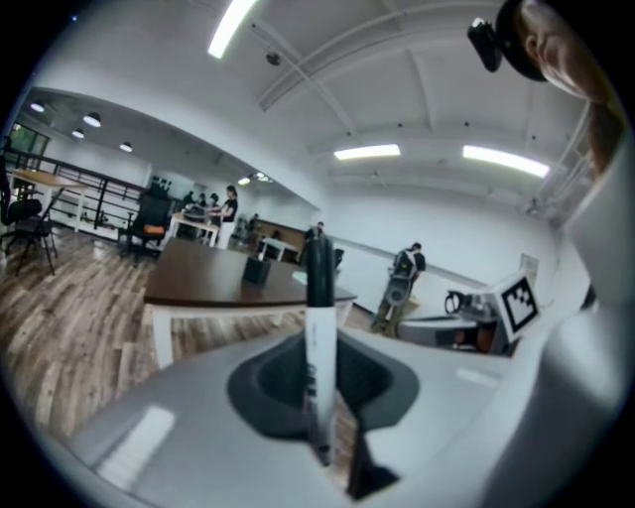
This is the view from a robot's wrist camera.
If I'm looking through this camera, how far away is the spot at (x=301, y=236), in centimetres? 480.4 cm
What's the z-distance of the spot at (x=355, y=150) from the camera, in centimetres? 223.1 cm
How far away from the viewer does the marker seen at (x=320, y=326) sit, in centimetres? 8.8 cm
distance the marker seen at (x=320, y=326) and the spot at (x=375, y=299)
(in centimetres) 347.5 cm
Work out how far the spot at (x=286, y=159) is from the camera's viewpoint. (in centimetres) 312.5 cm
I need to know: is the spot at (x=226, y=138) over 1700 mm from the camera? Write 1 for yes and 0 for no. 1
